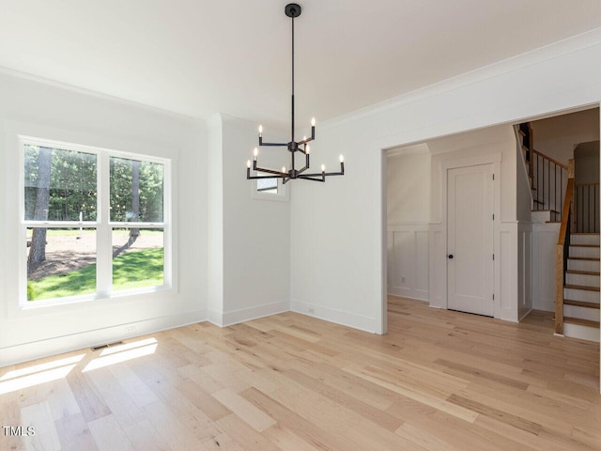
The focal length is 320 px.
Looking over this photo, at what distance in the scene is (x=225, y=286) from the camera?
432 cm

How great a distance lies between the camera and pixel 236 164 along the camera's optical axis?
446cm

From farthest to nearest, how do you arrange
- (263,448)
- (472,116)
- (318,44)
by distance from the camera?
(472,116)
(318,44)
(263,448)

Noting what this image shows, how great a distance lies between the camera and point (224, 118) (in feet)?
14.1

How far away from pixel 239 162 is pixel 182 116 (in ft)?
3.14

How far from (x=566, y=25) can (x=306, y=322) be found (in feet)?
13.3

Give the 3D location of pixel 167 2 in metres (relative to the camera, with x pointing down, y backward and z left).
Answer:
(-1.51, -2.13, 0.90)

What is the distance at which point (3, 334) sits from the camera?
3.07m

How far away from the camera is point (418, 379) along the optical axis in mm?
2785

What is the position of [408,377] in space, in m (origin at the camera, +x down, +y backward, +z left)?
(1.35, -2.82, -0.96)

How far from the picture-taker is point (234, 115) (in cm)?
428

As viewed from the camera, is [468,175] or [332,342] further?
[468,175]

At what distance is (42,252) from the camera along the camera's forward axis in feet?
11.0

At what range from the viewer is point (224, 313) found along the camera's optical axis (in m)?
4.29

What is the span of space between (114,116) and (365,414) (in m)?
4.05

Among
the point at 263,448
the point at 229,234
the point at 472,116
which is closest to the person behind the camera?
the point at 263,448

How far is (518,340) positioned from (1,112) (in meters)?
6.05

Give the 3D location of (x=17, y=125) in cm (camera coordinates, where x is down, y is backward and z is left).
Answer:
(-99, -312, 280)

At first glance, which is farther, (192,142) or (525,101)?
(192,142)

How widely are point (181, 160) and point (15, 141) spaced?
5.54 ft

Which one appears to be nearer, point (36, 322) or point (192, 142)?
point (36, 322)

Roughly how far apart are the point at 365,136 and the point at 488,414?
3.19 meters

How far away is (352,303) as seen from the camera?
169 inches
